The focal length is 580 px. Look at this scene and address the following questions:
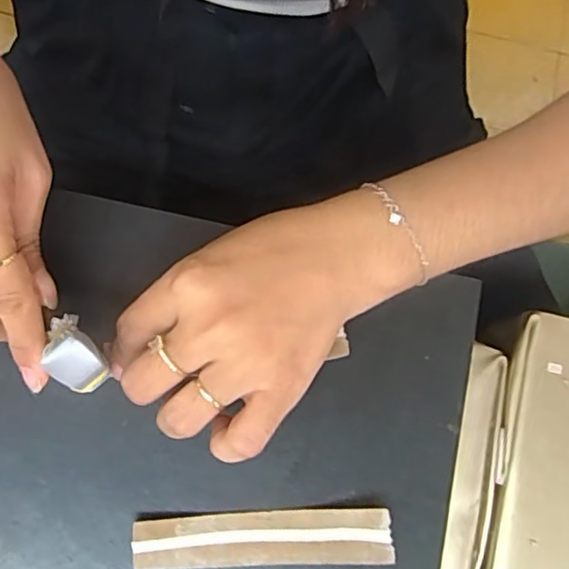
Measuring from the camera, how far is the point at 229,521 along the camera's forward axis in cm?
28.3

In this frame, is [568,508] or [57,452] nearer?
[57,452]

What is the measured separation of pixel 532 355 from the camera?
0.345 metres

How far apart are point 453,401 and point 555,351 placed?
72mm

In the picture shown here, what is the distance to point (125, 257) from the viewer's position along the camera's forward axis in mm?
304

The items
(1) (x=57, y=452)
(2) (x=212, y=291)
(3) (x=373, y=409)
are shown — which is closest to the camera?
(2) (x=212, y=291)

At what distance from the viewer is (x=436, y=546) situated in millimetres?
300

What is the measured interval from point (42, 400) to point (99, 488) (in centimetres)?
5.2

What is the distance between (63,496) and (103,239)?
0.437 feet

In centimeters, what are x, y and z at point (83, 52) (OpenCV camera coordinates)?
(-14.2, -16.4, 39.6)

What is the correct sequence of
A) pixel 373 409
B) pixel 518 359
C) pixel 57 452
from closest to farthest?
pixel 57 452 → pixel 373 409 → pixel 518 359

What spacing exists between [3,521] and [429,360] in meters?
0.229

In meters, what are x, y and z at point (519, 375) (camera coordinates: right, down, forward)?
(0.126, 0.050, 0.343)

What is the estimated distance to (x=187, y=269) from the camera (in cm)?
23.5

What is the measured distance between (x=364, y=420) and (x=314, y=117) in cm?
20.9

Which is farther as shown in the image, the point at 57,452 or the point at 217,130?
the point at 217,130

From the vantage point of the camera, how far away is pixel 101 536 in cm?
27.2

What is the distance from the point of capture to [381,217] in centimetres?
26.6

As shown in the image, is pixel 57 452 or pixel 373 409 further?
pixel 373 409

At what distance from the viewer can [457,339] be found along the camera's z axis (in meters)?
0.322

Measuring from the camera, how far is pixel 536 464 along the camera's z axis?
332mm

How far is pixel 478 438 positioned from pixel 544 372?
51 mm

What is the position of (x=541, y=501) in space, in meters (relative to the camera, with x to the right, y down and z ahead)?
(0.132, 0.114, 0.329)
